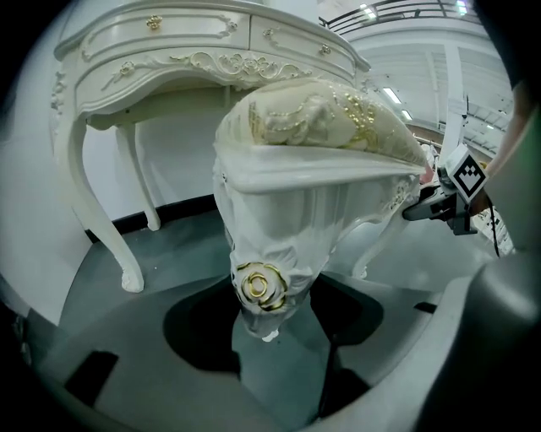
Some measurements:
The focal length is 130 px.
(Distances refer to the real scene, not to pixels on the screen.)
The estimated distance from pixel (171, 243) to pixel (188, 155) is 38.8 cm.
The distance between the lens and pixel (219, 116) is 42.4 cm.
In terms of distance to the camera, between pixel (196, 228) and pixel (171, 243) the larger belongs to pixel (196, 228).
